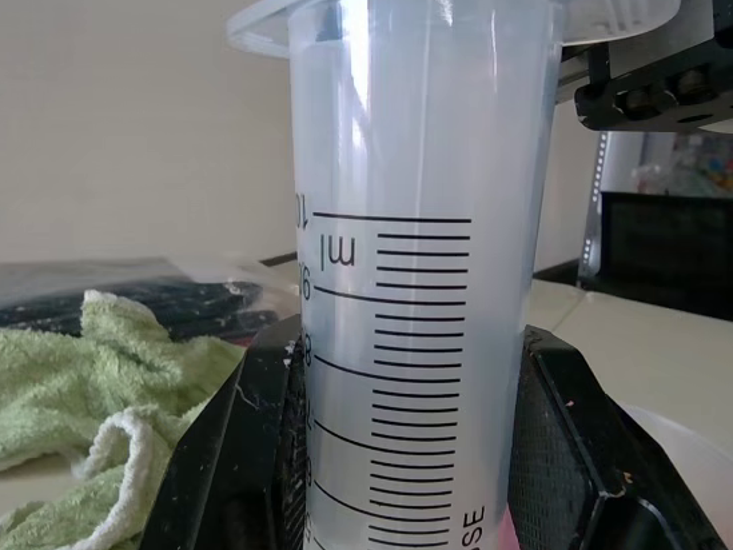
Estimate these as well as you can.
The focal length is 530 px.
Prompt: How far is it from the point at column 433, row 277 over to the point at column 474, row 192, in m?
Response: 0.012 metres

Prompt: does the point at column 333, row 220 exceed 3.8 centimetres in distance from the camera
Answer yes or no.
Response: yes

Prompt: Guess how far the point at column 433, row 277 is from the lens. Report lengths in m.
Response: 0.068 metres

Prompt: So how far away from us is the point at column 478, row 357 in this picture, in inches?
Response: 2.8 inches

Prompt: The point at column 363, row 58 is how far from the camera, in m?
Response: 0.066 metres

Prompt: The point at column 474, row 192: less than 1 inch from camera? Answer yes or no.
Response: no

